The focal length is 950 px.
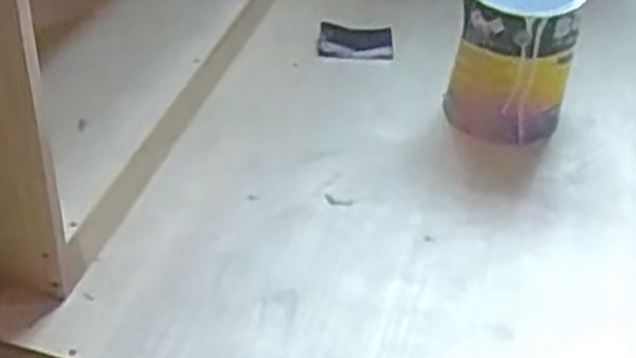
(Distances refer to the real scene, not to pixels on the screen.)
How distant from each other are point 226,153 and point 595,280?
49.9 cm

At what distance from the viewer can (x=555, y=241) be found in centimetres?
109.6

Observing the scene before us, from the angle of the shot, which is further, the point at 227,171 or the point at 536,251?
the point at 227,171

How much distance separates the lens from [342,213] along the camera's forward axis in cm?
115.7

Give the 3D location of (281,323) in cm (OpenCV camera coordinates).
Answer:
(-3.9, 15.4, 102.6)

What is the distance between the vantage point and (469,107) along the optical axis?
3.856 ft

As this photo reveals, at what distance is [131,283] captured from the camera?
3.422ft

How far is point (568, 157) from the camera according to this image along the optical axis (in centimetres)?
119.7

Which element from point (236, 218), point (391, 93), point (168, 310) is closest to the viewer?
point (168, 310)

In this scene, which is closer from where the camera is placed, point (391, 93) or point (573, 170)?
point (573, 170)

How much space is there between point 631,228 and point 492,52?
26.2cm

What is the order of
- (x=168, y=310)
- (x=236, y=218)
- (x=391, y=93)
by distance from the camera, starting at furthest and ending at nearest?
1. (x=391, y=93)
2. (x=236, y=218)
3. (x=168, y=310)

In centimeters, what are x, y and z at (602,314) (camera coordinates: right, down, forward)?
(30.1, 14.3, 101.7)

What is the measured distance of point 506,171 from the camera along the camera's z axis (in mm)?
1172

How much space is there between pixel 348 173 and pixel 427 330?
0.881 feet

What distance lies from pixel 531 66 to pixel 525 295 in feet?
0.909

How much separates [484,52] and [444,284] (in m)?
0.284

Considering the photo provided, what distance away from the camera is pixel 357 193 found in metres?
1.181

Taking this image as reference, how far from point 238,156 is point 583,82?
0.484 m

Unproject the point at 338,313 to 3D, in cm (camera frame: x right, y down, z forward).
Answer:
(2.2, 14.5, 103.5)

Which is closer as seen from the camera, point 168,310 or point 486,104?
point 168,310

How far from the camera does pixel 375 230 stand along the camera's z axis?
3.640 feet

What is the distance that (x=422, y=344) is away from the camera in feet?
3.283
